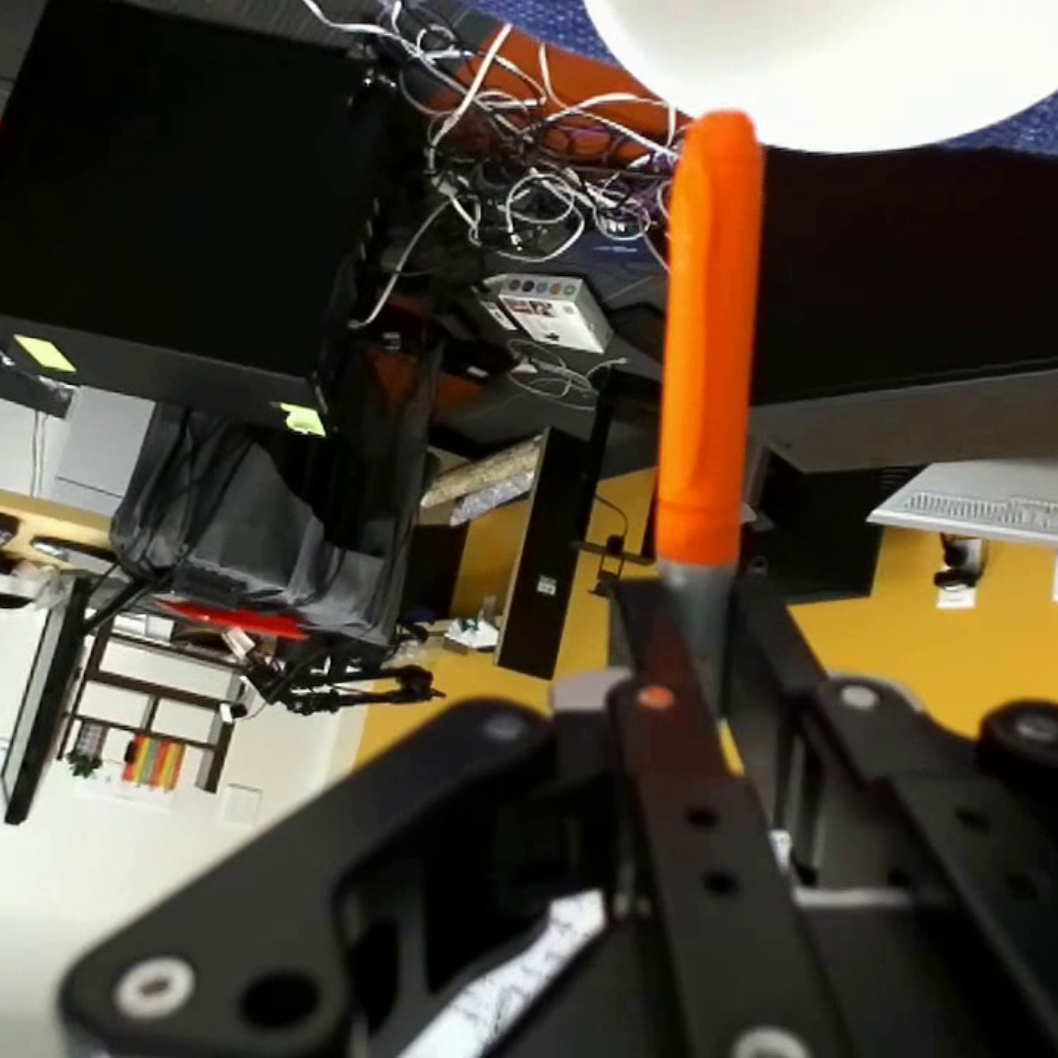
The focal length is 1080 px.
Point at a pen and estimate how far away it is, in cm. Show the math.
Position in the image: (707, 354)
Edge pixels: (661, 407), (746, 411)
Size in the image = √((746 − 661)² + (411 − 407)²) = 85 px
Real size ≈ 1.2 cm
Depth = focal length × real size ÷ size in the image = 1080 × 1.2 ÷ 85 = 15.2 cm
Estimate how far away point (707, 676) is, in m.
0.16
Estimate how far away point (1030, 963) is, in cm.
7.7
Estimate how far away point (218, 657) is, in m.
2.34
